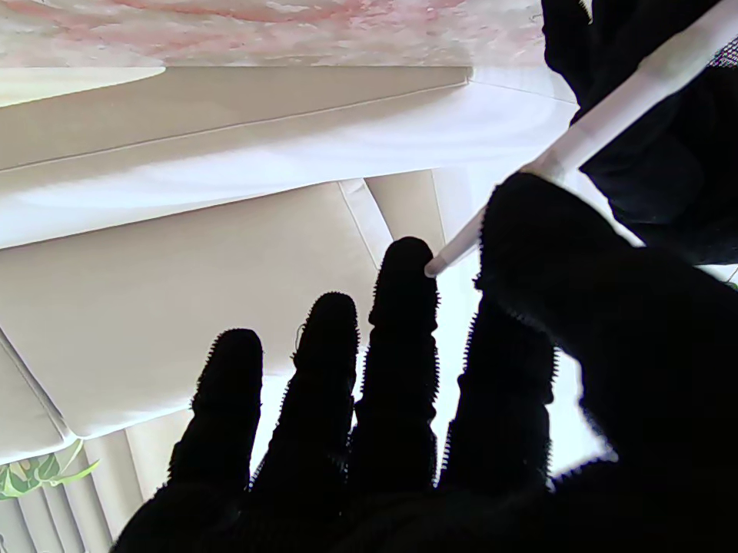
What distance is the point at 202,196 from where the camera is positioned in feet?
1.520

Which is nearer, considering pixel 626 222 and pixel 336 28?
pixel 626 222

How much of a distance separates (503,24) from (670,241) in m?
0.347

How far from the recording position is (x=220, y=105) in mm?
469

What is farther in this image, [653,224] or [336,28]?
[336,28]

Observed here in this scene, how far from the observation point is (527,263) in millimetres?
75

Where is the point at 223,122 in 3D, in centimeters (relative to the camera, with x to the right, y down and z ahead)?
(-16.1, -17.1, 47.0)

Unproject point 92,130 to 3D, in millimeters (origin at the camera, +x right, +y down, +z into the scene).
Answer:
(-283, -150, 438)

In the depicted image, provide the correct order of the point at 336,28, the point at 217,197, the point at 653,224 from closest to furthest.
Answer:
the point at 653,224 < the point at 336,28 < the point at 217,197

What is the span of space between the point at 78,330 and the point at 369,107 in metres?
0.405

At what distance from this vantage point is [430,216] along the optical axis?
0.553 m

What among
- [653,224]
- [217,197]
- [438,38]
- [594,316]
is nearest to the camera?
[594,316]

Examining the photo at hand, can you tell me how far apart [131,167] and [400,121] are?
1.018 ft

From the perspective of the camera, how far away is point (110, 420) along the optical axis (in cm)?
45.0

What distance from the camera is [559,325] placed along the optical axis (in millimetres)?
69

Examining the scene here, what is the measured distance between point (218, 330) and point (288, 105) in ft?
0.886

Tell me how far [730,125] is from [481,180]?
1.511ft

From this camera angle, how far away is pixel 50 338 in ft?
1.416

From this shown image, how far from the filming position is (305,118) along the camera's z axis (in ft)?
1.617

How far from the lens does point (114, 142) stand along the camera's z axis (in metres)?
0.443

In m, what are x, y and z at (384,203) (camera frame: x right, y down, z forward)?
(0.021, -0.093, 0.534)

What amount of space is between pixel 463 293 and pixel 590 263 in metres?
0.518

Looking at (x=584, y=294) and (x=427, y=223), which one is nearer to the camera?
(x=584, y=294)
